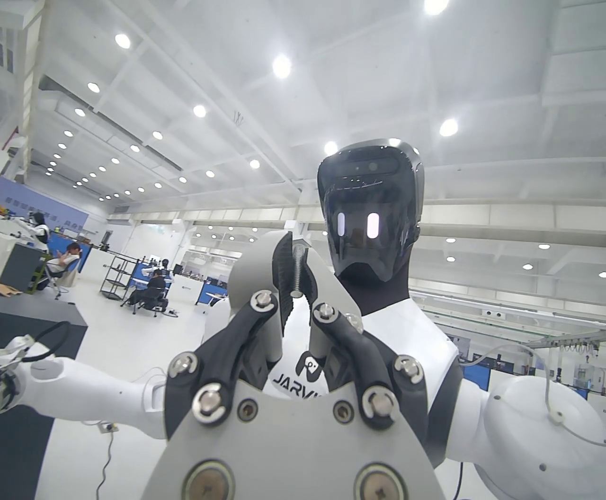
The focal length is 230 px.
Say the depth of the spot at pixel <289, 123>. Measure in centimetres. around 401 centimetres
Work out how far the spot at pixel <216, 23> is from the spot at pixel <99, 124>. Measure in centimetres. around 429 centimetres
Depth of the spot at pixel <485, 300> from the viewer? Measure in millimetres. around 5074 millimetres
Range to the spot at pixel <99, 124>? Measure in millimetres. around 5083 millimetres
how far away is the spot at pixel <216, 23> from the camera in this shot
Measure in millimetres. around 2811 millimetres
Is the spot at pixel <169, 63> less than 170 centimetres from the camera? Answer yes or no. no
